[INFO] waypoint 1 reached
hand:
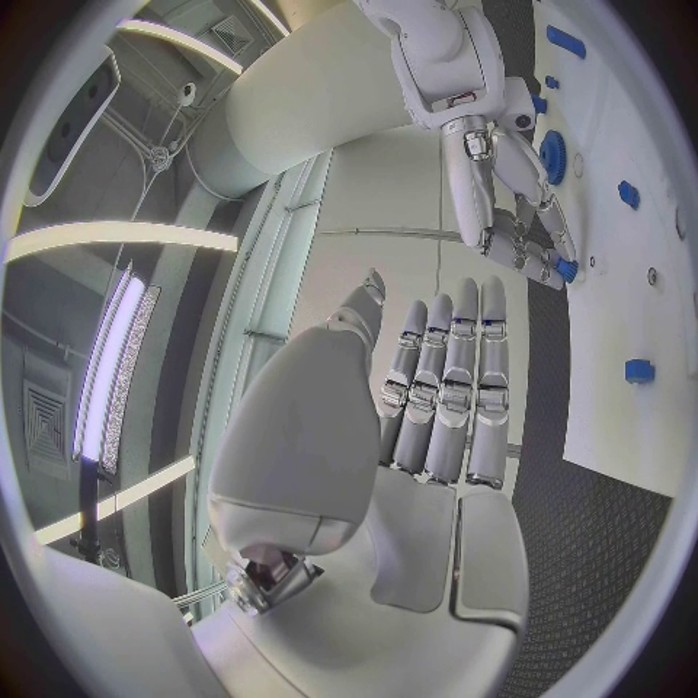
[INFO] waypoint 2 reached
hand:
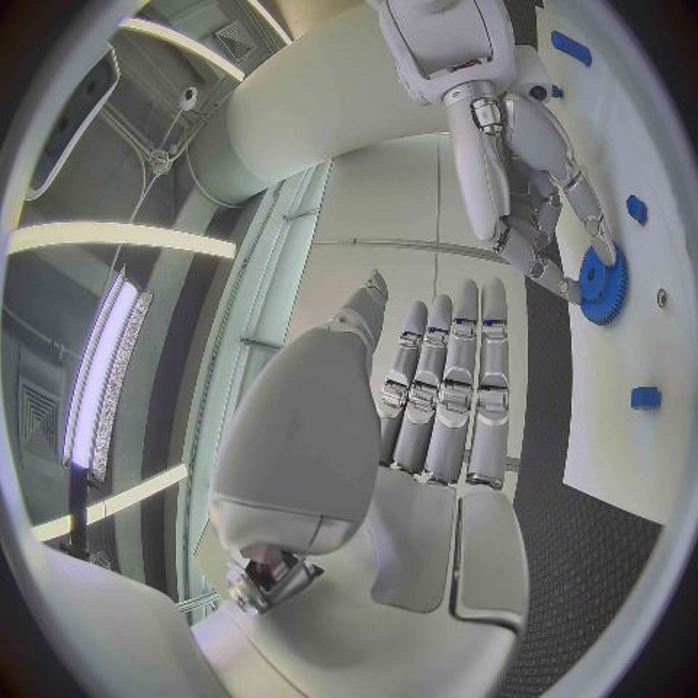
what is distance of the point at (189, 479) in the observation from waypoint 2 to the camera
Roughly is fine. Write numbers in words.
One hundred twenty-seven centimetres.

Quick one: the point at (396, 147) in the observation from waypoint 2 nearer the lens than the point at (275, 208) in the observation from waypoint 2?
Yes.

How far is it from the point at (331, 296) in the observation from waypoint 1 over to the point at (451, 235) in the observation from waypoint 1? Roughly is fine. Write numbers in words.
Seventy-two centimetres.

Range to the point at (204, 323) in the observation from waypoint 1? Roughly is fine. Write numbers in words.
One hundred forty-seven centimetres.

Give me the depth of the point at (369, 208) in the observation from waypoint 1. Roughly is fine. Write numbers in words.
One hundred ten centimetres.

